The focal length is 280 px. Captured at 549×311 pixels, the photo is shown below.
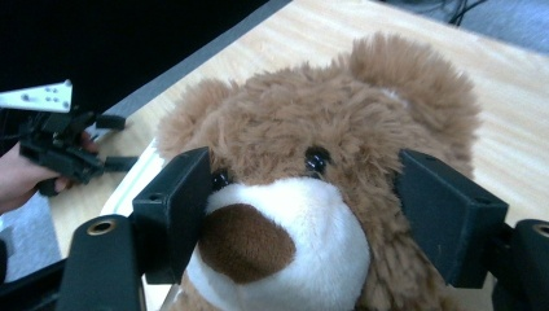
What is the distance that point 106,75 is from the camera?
82.0 cm

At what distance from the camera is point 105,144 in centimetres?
44.7

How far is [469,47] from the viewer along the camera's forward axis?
14.74 inches

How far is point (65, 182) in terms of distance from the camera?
0.389m

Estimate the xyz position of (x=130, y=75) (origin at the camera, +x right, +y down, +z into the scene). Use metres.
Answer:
(-0.448, -0.247, 0.872)

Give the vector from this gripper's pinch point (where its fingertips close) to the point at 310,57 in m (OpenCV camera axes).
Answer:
(0.047, -0.159, 0.327)

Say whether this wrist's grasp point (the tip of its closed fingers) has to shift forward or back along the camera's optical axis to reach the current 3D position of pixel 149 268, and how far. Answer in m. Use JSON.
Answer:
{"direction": "back", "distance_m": 0.043}

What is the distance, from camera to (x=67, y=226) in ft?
1.212

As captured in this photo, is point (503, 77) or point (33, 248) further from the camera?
point (33, 248)

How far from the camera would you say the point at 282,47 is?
0.469 metres

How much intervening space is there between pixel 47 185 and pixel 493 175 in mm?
540

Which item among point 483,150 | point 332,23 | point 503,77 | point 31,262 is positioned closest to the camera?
point 483,150

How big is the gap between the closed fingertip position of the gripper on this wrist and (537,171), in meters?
0.292

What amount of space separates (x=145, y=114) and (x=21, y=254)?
3.766ft

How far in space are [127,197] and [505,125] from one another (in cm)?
45.5

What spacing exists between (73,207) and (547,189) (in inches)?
21.47

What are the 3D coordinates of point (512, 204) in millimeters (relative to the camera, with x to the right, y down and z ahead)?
(221, 45, 259)

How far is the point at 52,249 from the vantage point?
1.111m

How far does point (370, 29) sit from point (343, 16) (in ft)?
0.202

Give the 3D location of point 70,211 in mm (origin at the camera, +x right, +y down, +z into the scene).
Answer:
(-278, 77, 382)

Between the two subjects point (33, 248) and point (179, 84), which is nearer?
point (179, 84)

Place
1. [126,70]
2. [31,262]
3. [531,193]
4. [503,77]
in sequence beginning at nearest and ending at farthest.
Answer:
[531,193]
[503,77]
[126,70]
[31,262]

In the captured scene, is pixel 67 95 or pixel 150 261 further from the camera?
pixel 67 95

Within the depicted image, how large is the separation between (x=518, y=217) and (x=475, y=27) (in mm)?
1326

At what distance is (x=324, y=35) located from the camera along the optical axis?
460 mm

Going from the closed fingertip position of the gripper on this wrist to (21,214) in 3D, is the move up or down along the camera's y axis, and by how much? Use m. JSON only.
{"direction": "down", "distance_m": 0.259}

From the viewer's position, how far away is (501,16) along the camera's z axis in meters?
1.219
